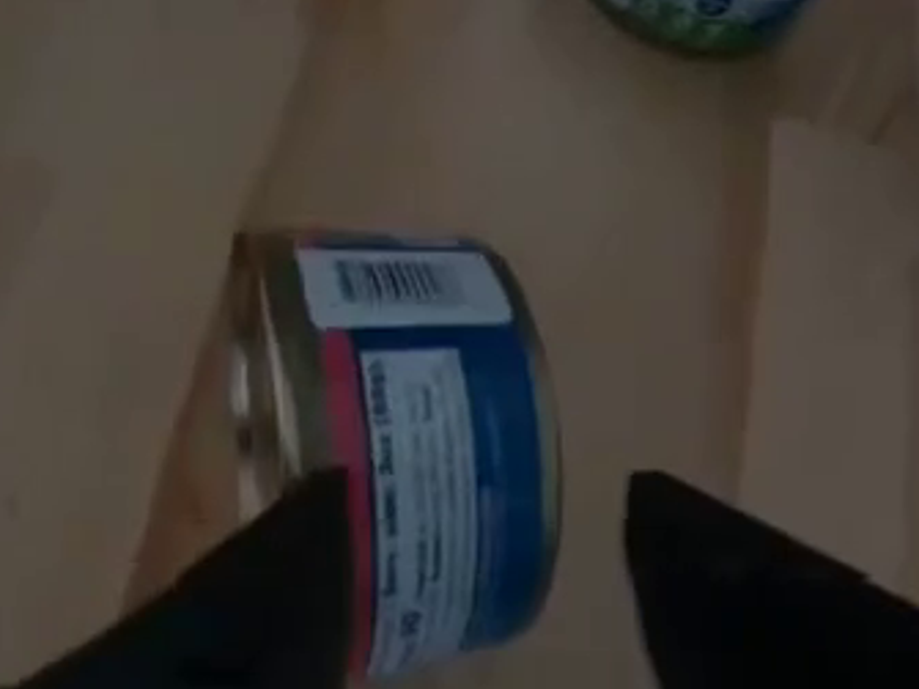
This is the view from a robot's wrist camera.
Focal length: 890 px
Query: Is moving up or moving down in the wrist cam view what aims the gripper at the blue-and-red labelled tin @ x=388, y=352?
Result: up
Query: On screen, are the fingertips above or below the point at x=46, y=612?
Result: above
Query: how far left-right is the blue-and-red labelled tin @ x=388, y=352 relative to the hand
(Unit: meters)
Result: 0.015 left
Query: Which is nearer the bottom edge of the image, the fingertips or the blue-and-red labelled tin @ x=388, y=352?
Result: the fingertips
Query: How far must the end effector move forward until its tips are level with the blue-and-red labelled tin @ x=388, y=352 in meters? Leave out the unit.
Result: 0.028
